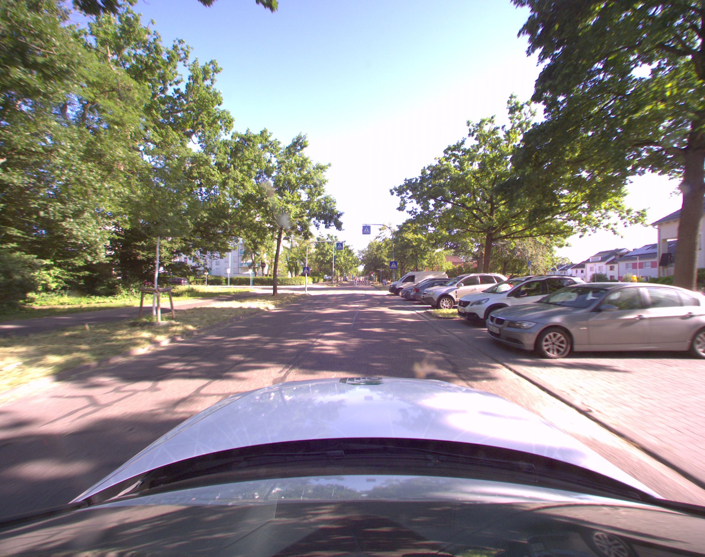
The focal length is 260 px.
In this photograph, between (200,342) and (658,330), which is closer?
(658,330)

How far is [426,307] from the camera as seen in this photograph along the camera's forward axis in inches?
534

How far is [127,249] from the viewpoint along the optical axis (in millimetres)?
18070

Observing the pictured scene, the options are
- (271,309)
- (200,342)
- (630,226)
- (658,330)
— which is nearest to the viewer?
(658,330)

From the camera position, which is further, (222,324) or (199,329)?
(222,324)

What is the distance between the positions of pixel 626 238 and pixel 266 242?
28392mm

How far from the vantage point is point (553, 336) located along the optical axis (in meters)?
5.02

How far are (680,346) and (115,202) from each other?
1398 cm

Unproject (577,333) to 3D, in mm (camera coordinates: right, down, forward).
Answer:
(4167, 1053, 4985)

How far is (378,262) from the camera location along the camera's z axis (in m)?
58.8

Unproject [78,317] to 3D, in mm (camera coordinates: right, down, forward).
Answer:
(-9658, 1385, 9141)

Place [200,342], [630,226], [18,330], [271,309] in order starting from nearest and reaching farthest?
[200,342] → [18,330] → [271,309] → [630,226]

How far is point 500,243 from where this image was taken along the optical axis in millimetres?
33218

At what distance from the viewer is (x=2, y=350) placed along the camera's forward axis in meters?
4.76

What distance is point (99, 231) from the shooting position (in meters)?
12.7

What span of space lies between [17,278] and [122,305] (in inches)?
137

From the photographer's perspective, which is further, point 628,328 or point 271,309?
point 271,309

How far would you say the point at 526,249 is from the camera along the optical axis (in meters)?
33.4

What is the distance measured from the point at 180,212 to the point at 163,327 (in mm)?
3632

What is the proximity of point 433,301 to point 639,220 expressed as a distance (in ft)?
42.2

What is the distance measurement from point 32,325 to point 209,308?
526cm

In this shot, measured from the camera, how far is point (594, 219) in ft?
49.0

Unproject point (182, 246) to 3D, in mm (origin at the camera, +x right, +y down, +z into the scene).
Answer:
(-11098, -1917, 16686)
